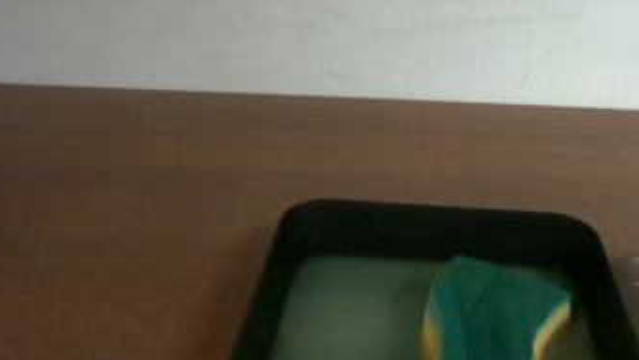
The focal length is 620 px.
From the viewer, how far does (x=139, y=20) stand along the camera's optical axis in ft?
2.007

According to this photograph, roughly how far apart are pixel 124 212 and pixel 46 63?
265mm

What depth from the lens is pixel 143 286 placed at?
15.03 inches

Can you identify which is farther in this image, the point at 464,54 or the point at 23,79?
the point at 23,79

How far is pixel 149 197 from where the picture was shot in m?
0.468

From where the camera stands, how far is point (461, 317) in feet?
0.997

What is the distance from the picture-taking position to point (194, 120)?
57.8 centimetres

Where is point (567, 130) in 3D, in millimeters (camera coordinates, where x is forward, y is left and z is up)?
(556, -235, 47)

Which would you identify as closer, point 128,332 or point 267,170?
point 128,332

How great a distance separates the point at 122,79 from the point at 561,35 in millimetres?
432

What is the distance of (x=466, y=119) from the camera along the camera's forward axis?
1.895ft

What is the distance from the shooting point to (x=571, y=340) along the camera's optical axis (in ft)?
1.060

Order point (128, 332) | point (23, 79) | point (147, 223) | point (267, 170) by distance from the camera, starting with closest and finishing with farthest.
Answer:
point (128, 332) → point (147, 223) → point (267, 170) → point (23, 79)

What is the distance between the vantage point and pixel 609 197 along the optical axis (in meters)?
0.455

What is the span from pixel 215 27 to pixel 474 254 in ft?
1.161

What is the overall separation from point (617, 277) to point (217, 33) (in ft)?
1.393

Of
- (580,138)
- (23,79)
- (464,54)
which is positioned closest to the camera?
(580,138)

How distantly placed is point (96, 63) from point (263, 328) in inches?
16.29

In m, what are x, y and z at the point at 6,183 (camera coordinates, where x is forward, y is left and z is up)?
(0.487, 0.220, -0.003)

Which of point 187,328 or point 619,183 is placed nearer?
point 187,328

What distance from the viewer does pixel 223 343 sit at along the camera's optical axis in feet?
1.109

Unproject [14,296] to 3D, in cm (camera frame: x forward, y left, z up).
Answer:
(38.0, 16.7, -6.5)

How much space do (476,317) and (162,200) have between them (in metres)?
0.251
